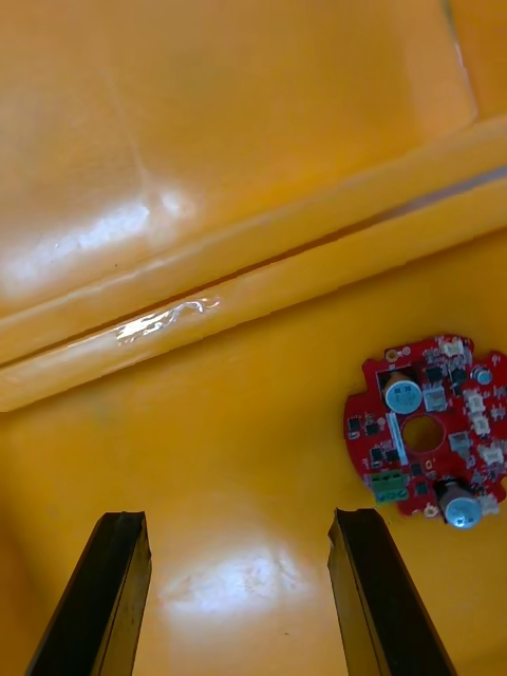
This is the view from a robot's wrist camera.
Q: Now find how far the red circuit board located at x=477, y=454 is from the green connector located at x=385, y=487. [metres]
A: 0.047 metres
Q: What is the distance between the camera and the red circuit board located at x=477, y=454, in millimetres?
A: 198 millimetres
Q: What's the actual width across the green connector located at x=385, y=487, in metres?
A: 0.016 metres
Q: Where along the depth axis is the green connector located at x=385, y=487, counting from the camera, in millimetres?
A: 199 millimetres
